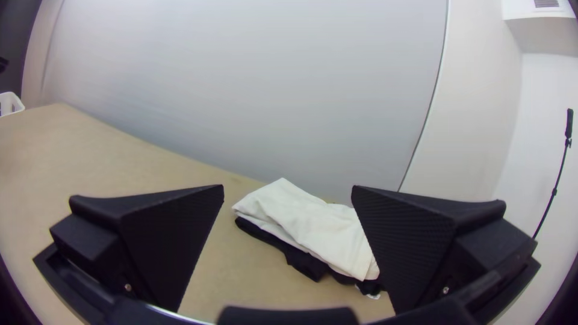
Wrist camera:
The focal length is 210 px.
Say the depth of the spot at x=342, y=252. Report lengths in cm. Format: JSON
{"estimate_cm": 27.7}
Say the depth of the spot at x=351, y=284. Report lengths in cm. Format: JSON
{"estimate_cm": 27.0}
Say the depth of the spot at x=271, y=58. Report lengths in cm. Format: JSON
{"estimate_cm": 57.9}
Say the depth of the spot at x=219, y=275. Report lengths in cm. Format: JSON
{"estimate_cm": 23.1}
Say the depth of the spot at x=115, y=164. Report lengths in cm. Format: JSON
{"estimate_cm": 35.7}
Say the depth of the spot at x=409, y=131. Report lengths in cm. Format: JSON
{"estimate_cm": 67.8}
